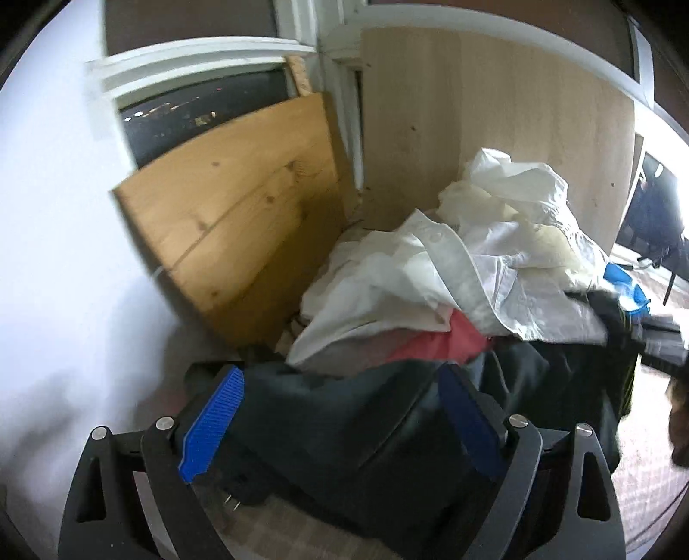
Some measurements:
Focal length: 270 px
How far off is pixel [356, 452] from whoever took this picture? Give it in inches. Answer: 5.7 in
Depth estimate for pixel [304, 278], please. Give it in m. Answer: 0.392 m
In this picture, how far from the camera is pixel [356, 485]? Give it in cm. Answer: 13.5 cm
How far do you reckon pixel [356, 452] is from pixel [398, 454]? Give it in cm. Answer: 2.6 cm
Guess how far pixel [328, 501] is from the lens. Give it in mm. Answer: 134 mm
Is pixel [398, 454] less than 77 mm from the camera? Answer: nope
